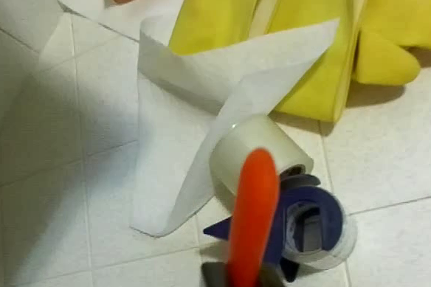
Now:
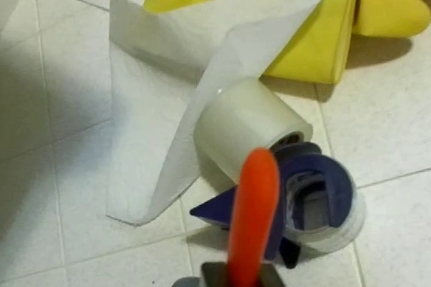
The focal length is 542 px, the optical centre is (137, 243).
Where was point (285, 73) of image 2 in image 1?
[292, 110]
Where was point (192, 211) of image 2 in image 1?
[206, 230]
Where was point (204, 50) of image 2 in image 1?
[222, 88]
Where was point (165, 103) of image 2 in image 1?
[186, 130]
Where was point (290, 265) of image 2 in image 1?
[289, 279]
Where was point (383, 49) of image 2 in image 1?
[379, 92]
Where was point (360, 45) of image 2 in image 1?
[359, 88]
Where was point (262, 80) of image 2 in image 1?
[271, 116]
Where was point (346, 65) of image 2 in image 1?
[346, 105]
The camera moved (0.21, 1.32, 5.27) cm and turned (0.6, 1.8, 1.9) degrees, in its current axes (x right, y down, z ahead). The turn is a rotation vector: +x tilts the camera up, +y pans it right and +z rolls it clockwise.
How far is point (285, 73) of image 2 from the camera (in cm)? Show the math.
Same point in image 1: (292, 110)
Lens distortion: small
Corrected for the turn = (292, 110) rotated by (-0.6, -1.8, -1.9) degrees = (269, 112)
Shift in y = 112 - 73 = 39 px
Pixels from centre = 112 - 243 = -131 px
Depth = (focal length * move down - pixels from centre * move ahead) / shift = (542 * 1.32 - (-131) * 5.27) / 39 = (715.44 - (-690.37)) / 39 = 1405.81 / 39 = 36.0 cm
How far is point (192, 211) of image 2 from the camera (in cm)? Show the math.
Same point in image 1: (206, 230)
Lens distortion: small
Corrected for the turn = (206, 230) rotated by (-0.6, -1.8, -1.9) degrees = (188, 234)
Shift in y = 234 - 211 = 23 px
Pixels from centre = 234 - 243 = -9 px
Depth = (focal length * move down - pixels from centre * move ahead) / shift = (542 * 1.32 - (-9) * 5.27) / 23 = (715.44 - (-47.43)) / 23 = 762.87 / 23 = 33.2 cm
